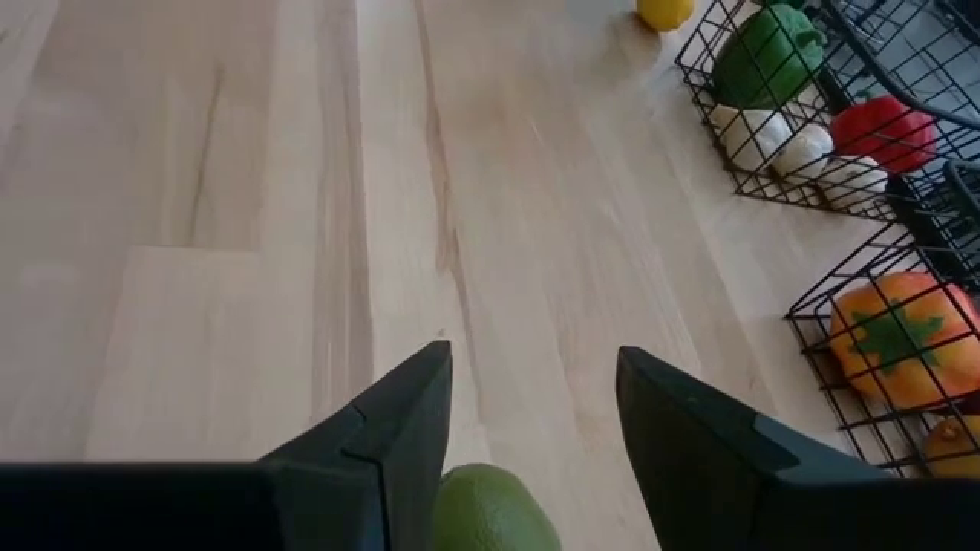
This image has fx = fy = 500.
Which direction, left or right, do you sweep the green pepper at (770,55) to get it farther from the gripper, as the camera sees it? Format: JSON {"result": "right"}
Suppose a detector swapped the horizontal pixel positions of the green fruit at (492,519) and the whitish bulb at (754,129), with x growing rightward. Would the x-value it gives the green fruit at (492,519) be too large or too small? Format: JSON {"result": "too large"}
If I widen the canvas only on the side opposite where the whitish bulb lies relative to the gripper, do I extend the right or left edge? Format: JSON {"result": "left"}
Rotate this picture by 180°. Which side is the green pepper at (770,55) on relative to the green fruit at (492,519), left or right? Format: JSON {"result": "left"}
With two side-by-side cameras at this spot, which would have the bigger pixel offset between views: the whitish bulb or the green fruit at (492,519)? Format: JSON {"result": "the green fruit"}
